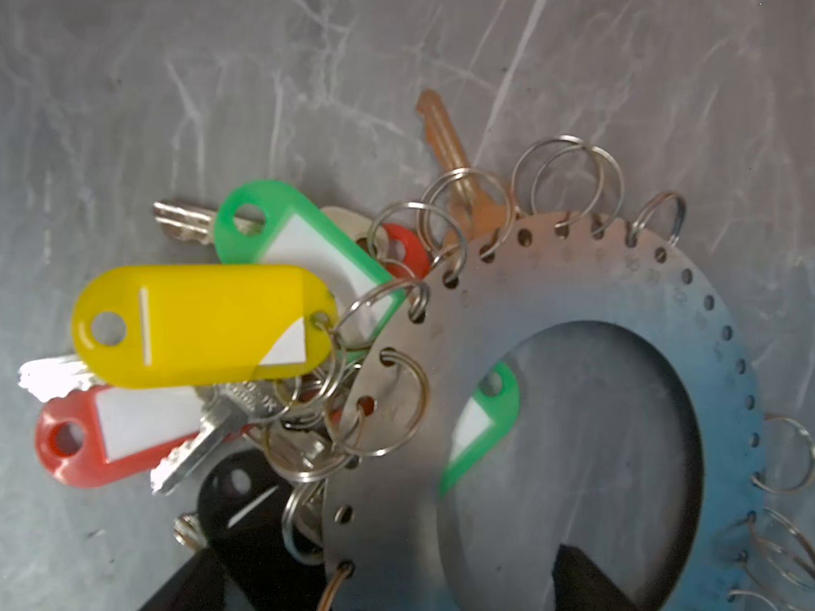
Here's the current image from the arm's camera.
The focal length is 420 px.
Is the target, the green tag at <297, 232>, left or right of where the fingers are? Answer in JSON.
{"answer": "left"}
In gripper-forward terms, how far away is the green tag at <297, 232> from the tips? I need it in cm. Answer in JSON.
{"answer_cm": 2.8}
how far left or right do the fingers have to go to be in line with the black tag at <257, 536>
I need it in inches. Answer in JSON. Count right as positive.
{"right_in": -1.1}
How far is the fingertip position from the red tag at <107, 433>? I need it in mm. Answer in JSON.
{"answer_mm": 66}
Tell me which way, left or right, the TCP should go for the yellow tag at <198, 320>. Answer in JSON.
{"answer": "left"}
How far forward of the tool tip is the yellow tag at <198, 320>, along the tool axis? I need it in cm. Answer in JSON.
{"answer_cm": 1.1}
